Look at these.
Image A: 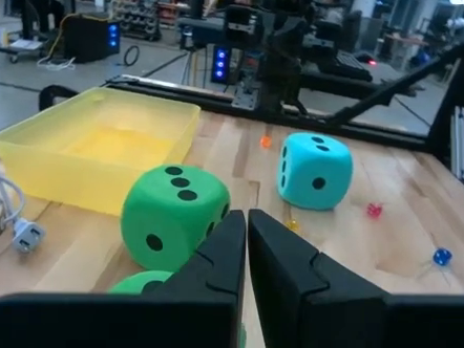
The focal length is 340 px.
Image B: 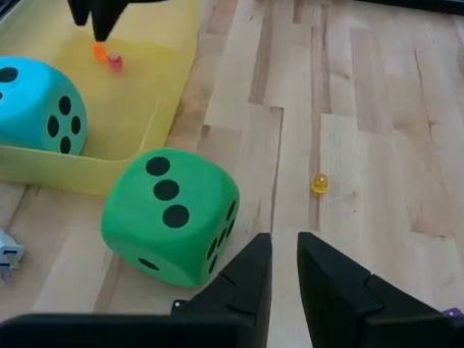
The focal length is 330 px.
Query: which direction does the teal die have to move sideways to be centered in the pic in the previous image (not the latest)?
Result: Left.
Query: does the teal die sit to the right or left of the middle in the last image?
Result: Left.
